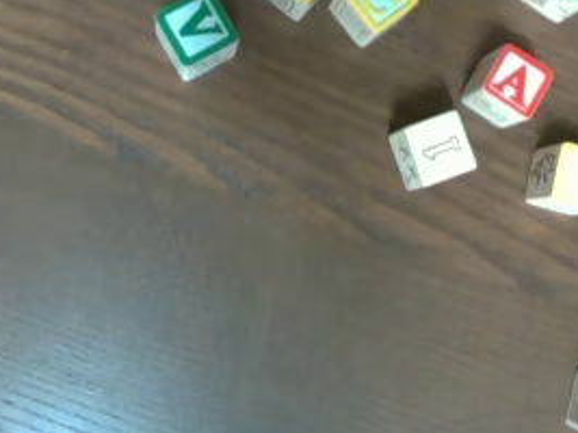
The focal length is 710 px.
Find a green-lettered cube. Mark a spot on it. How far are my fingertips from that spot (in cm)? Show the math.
Where the fingertips would meet: at (276, 412), depth: about 9.5 cm
Green-lettered cube: at (195, 29), depth: about 33.1 cm
Forward = object depth - fingertip depth = 33.1 - 9.5 = 23.6 cm
Right of the fingertips: about -4.0 cm
Down from the fingertips: about -9.7 cm
Straight-line distance = sqrt(forward^2 + right^2 + down^2) = sqrt(23.6^2 + (-4.0)^2 + (-9.7)^2) = 25.8 cm
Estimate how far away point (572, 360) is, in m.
0.371
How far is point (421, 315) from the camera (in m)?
0.362
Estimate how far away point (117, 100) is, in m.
0.353
